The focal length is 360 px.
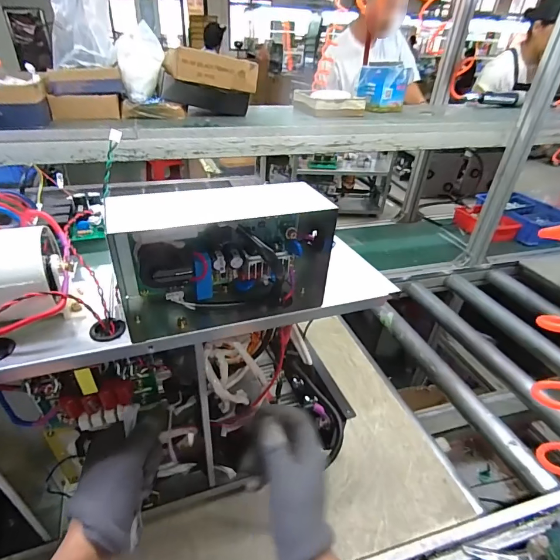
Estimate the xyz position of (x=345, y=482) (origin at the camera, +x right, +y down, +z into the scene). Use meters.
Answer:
(0.100, 0.311, 0.533)

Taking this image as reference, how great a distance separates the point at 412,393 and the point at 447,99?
94.9 centimetres

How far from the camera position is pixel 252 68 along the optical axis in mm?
778

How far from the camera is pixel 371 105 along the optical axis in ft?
3.273

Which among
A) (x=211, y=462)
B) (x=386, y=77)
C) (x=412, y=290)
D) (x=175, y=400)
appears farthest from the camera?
(x=412, y=290)

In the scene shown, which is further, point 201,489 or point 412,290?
point 412,290

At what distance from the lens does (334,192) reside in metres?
1.428

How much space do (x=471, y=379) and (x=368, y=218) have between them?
0.698 meters

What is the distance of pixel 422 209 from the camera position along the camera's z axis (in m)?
1.678

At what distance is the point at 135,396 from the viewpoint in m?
0.385

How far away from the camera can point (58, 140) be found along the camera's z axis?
66.3 centimetres

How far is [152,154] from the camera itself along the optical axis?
721 millimetres

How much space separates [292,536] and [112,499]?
16.9cm

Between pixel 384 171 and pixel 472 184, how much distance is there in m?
0.495

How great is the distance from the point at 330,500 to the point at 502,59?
7.382 feet

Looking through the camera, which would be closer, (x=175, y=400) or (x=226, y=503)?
(x=175, y=400)

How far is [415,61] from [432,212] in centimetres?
85.7

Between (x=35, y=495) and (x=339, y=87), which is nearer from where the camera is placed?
(x=35, y=495)

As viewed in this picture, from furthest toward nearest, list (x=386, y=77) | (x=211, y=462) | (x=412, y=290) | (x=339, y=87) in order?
1. (x=339, y=87)
2. (x=412, y=290)
3. (x=386, y=77)
4. (x=211, y=462)

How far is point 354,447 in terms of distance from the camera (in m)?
0.585

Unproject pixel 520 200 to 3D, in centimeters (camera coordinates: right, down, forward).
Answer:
(96.6, -31.5, 150.8)

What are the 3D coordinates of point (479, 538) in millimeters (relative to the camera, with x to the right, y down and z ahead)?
(278, 362, 491)

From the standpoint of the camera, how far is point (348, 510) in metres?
0.500
